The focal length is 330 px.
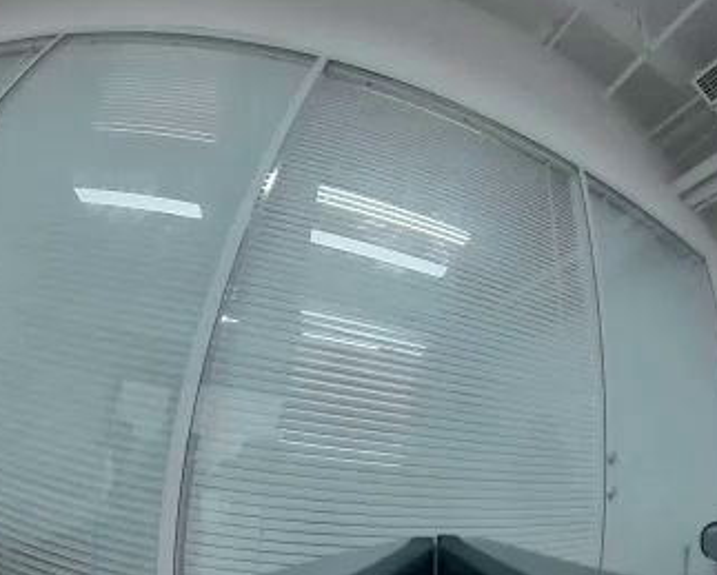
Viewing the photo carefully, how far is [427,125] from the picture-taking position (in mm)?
907

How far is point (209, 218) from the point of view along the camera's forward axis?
2.183 ft

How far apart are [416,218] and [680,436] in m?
1.05

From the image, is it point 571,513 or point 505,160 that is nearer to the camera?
point 571,513

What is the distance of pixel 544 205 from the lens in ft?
2.92

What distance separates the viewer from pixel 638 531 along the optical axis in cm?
52.4

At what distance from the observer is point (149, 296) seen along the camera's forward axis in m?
0.58

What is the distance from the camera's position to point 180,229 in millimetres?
645

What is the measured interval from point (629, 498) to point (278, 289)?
3.242ft

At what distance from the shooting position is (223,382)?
0.55m

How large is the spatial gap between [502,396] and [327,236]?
0.49 metres

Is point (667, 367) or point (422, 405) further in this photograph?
point (667, 367)

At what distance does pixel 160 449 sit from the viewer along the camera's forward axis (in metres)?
0.48

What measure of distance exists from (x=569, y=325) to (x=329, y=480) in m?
0.68

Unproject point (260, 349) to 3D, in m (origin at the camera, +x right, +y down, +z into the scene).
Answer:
(-0.173, 0.103, 0.586)

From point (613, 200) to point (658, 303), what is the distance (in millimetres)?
401

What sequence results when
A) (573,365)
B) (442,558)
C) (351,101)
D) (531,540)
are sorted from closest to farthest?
1. (442,558)
2. (531,540)
3. (573,365)
4. (351,101)

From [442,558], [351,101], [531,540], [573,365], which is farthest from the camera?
[351,101]

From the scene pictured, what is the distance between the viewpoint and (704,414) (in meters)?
0.73

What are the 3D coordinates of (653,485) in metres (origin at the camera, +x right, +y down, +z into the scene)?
(0.817, 0.511, 0.589)

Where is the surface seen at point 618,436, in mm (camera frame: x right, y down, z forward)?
(664, 354, 634)

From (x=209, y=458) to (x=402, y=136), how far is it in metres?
0.83

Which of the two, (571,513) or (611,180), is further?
(611,180)
